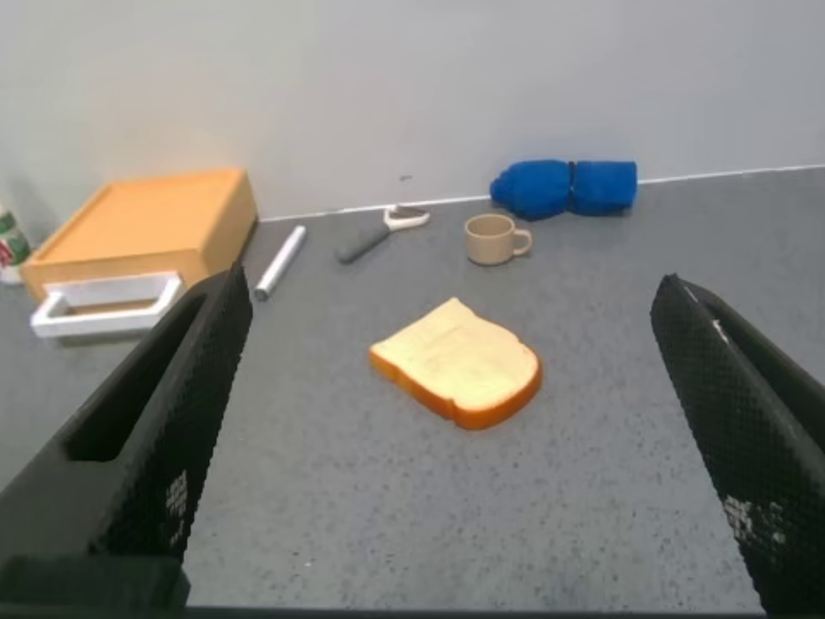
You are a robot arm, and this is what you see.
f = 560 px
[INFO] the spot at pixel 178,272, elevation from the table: 5 cm
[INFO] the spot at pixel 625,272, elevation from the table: 0 cm
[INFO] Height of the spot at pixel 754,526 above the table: 26 cm
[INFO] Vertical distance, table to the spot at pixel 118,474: 29 cm
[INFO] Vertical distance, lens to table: 34 cm
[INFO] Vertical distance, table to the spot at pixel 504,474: 0 cm
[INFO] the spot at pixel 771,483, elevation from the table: 27 cm
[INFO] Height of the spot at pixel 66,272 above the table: 7 cm
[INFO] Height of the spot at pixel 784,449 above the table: 27 cm
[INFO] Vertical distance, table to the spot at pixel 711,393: 26 cm
